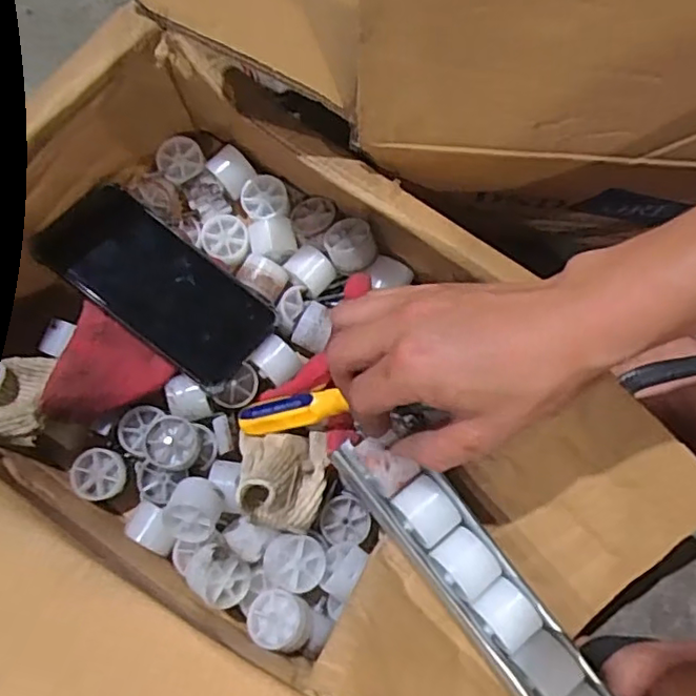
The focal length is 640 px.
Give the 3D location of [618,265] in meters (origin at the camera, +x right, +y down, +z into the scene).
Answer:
(0.121, -0.037, 0.286)

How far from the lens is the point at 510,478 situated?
39.0 centimetres

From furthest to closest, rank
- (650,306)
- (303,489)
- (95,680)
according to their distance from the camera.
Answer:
(303,489)
(95,680)
(650,306)

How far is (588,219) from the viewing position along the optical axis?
44.4cm

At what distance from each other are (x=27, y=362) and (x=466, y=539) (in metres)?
0.313

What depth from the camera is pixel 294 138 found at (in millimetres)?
403

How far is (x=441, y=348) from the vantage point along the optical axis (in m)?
0.287

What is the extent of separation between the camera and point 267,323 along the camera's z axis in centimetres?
45.8

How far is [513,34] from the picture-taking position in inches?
12.88

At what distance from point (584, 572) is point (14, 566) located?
327mm

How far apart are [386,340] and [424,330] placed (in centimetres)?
2.3

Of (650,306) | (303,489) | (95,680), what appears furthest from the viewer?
(303,489)

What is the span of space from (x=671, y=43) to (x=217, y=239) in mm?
318

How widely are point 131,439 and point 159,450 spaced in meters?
0.037

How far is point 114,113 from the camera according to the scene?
44.0 cm

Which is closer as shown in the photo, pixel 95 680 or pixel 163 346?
pixel 95 680

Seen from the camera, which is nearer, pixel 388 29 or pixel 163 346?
pixel 388 29

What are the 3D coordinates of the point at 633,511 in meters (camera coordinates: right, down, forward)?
(0.174, 0.100, 0.391)

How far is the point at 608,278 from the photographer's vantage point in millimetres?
285

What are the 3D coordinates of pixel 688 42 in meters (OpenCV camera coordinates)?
(0.170, -0.153, 0.320)

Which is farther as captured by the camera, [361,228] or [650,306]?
[361,228]

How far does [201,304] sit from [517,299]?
23.9cm

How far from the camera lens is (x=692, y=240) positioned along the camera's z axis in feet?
0.902
